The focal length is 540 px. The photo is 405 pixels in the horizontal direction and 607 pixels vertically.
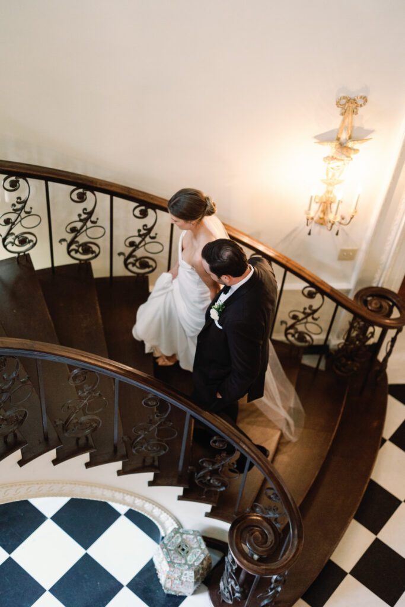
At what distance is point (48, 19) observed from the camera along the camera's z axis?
3.25 metres

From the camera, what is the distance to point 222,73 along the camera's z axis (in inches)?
142

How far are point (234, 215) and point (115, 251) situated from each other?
100cm

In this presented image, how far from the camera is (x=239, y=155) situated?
4023mm

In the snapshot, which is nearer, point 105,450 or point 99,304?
point 105,450

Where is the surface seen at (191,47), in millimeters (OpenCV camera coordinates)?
(-72, -1642, 3471)

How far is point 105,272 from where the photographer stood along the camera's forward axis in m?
4.51

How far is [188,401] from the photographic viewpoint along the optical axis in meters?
2.82

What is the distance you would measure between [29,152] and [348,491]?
10.8 ft

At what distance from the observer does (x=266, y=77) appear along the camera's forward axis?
3.67m

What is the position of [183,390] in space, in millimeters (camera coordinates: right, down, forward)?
(-132, 603, 3766)

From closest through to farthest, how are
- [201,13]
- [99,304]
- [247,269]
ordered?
1. [247,269]
2. [201,13]
3. [99,304]

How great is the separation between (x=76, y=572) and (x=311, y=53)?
12.7ft

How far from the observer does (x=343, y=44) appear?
3576 millimetres

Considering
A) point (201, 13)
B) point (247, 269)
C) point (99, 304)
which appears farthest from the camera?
point (99, 304)

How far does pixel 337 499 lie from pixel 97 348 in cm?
197

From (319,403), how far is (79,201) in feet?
7.75

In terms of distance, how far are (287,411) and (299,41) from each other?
2541 mm

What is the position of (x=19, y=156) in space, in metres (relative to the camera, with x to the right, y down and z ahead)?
(-1.27, -1.02, 3.77)

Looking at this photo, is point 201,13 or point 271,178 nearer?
point 201,13

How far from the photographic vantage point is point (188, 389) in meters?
3.77

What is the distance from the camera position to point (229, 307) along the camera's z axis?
281cm

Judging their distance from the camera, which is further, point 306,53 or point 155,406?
point 306,53
